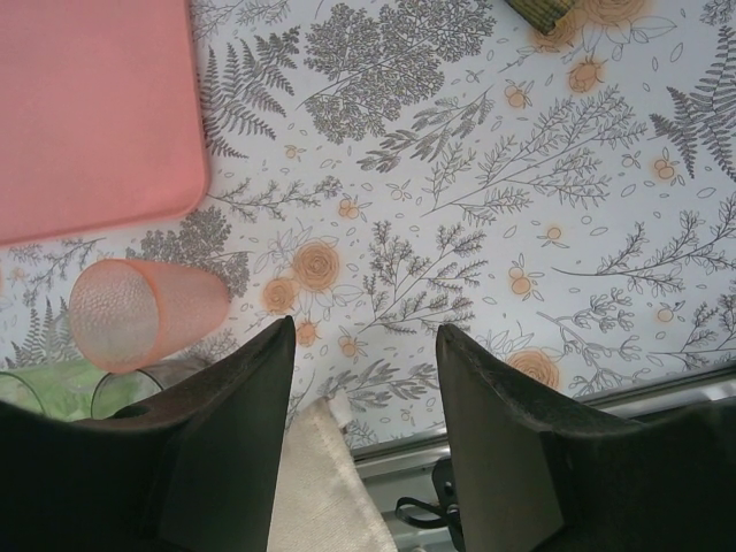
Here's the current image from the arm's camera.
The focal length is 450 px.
Operator: In this picture, how far from the camera is the point at <695, 158> in meters? Just the number.
Robot: 0.290
Operator: Guess how far the point at <96, 247> is from the lens. Report lengths in meters. Just the number.
Robot: 0.421
Operator: In terms of depth, which comes first from the camera: the point at <208, 535> or the point at <278, 352>?
Robot: point at <208, 535>
Operator: the depth at the point at <490, 179> in meters? Just the number.
Robot: 0.324
Operator: From this vantage point, how far off is the point at <608, 426> in meters? Just the number.
Robot: 0.066
Operator: depth from camera for the point at <367, 155>
Report lengths in meters. Just the number.
Robot: 0.347
Operator: How far would I have to move to get from the point at <96, 247> to the point at <367, 155> in a straight line in meters? Just the number.
Robot: 0.274
